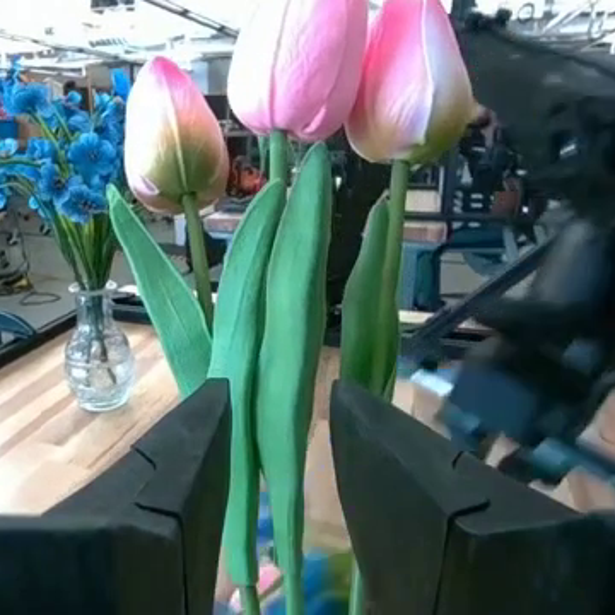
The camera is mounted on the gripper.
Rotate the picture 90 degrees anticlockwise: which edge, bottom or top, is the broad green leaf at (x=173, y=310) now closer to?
Bottom
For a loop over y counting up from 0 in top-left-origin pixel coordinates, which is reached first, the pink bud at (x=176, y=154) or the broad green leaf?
The pink bud
